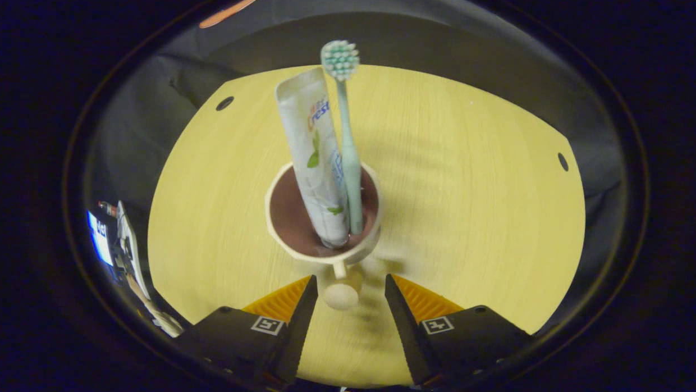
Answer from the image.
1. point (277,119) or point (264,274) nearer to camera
point (264,274)
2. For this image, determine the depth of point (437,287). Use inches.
~7.0 in
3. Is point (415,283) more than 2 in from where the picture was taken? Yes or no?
yes
